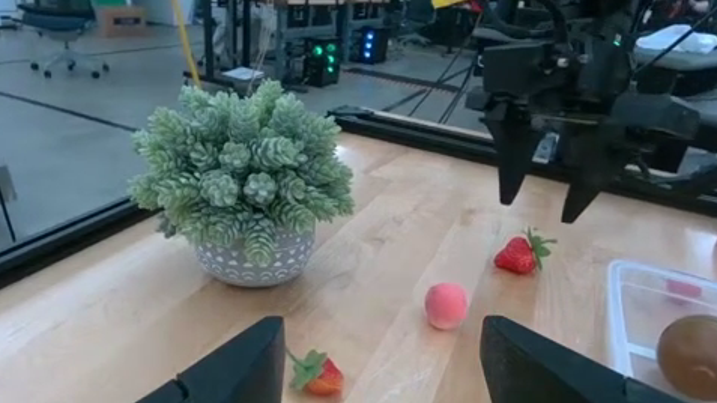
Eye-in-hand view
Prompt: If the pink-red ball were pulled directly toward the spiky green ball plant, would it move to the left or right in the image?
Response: left

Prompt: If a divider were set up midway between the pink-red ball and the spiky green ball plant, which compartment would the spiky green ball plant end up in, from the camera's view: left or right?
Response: left

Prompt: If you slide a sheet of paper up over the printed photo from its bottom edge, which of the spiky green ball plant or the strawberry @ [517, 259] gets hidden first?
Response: the strawberry

